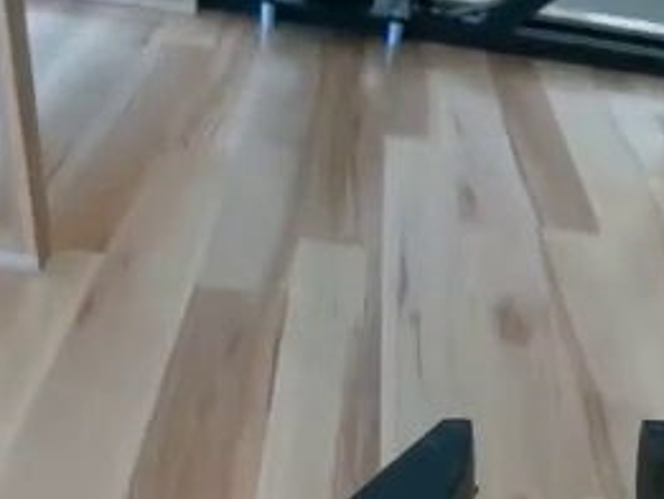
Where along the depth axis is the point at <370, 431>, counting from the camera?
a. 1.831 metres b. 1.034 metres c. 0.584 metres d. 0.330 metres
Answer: d.
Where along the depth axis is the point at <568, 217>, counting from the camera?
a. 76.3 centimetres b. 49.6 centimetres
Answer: b.
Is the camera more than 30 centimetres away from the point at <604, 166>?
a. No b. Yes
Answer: b.
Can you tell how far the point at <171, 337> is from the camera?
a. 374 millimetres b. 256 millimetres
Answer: a.
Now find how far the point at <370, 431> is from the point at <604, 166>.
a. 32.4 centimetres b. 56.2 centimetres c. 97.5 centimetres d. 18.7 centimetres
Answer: a.
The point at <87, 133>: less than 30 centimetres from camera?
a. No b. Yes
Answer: a.
